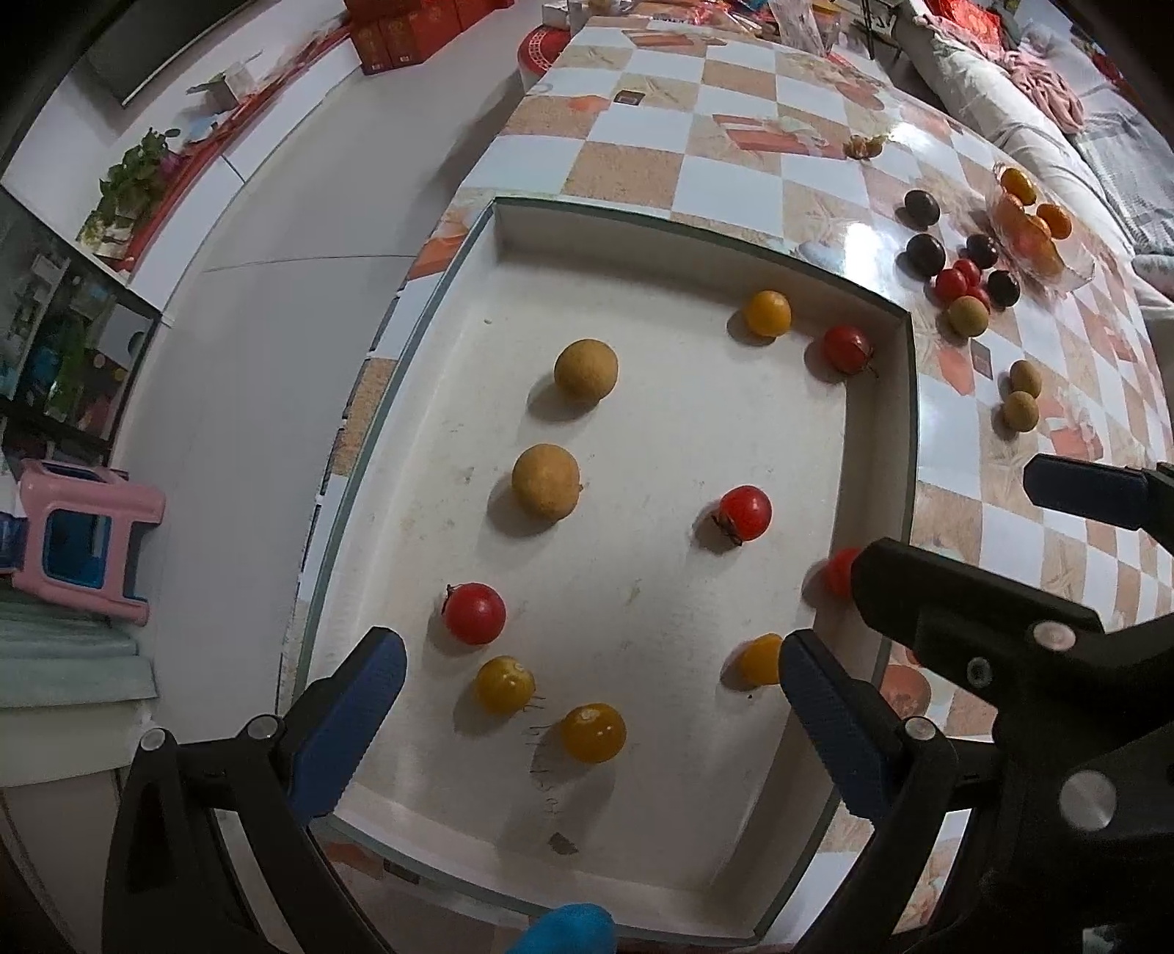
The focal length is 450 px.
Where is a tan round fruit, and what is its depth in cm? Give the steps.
Pixel: (544, 478)
Edge pixels: (537, 516), (555, 445)
Size in pixels = sqrt((555 - 537)^2 + (516 - 445)^2) = 73 px
Real size: about 2.7 cm
Distance from the camera = focal length * real size / size in pixels = 450 * 2.7 / 73 = 16.6 cm
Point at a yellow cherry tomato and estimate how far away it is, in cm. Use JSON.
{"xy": [593, 730], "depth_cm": 14.9}
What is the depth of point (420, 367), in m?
0.179
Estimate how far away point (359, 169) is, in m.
0.969
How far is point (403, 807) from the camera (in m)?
0.159
